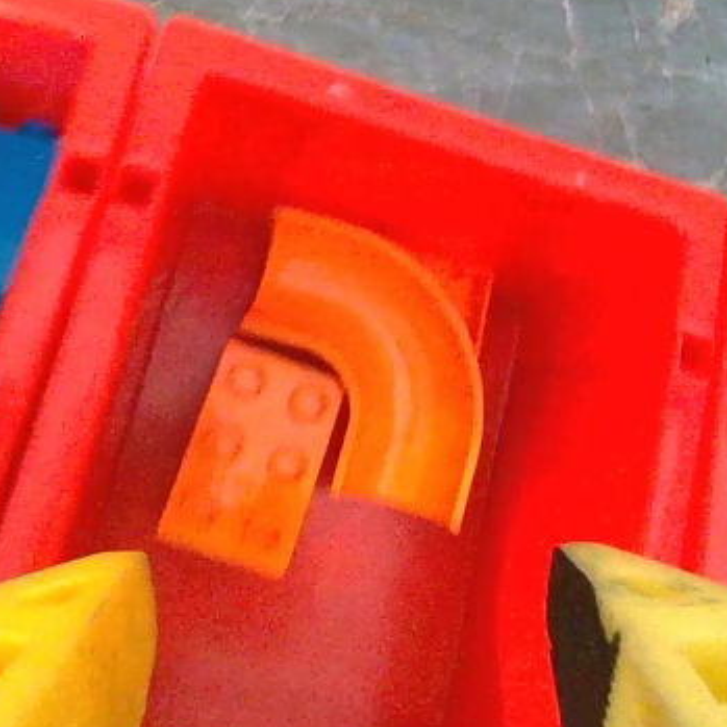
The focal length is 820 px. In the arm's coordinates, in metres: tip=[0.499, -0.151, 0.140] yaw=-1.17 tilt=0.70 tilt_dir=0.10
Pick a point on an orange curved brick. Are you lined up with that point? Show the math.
Orange curved brick: pixel (396, 348)
Where the gripper would land if lowered straight down: (244, 527)
Offset right in the image ~ 0.036 m
Offset up in the image ~ 0.041 m
Image right, in the arm's axes = (cos(yaw), sin(yaw)) = (cos(-1.17), sin(-1.17)) = (0.390, -0.921)
Image up, in the arm's axes = (-sin(yaw), cos(yaw)) = (0.921, 0.390)
Move = offset right * image right + offset up * image up = 0.036 * (0.390, -0.921) + 0.041 * (0.921, 0.390) = (0.052, -0.017) m
Target = tip + move = (0.499, -0.151) + (0.052, -0.017) = (0.551, -0.168) m
Distance to move = sqrt(0.052**2 + (-0.017)**2) = 0.055 m
Lined up (within 0.02 m)? 0.055 >= 0.02, so no
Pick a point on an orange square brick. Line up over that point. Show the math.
Orange square brick: pixel (255, 457)
Where the gripper would land if lowered straight down: (244, 527)
Offset right in the image ~ 0.002 m
Offset up in the image ~ 0.015 m
Image right, in the arm's axes = (cos(yaw), sin(yaw)) = (cos(-1.17), sin(-1.17)) = (0.390, -0.921)
Image up, in the arm's axes = (-sin(yaw), cos(yaw)) = (0.921, 0.390)
Move = offset right * image right + offset up * image up = 0.002 * (0.390, -0.921) + 0.015 * (0.921, 0.390) = (0.015, 0.004) m
Target = tip + move = (0.499, -0.151) + (0.015, 0.004) = (0.514, -0.147) m
Distance to move = sqrt(0.015**2 + 0.004**2) = 0.016 m
Already lined up (within 0.02 m)? 0.016 < 0.02, so yes
